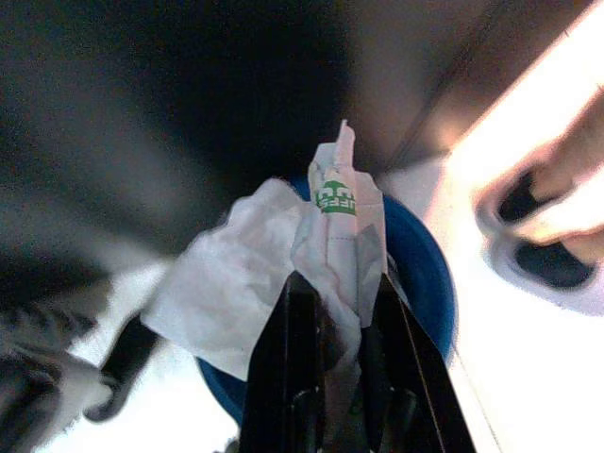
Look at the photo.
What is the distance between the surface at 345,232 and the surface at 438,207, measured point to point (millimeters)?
693 millimeters.
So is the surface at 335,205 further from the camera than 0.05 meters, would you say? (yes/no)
Yes.
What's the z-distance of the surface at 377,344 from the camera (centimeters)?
7.3 centimeters.
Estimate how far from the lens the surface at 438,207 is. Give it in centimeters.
73.5 centimeters.
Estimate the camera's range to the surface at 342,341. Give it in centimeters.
8.1 centimeters.
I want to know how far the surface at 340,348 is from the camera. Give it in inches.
3.2 inches.
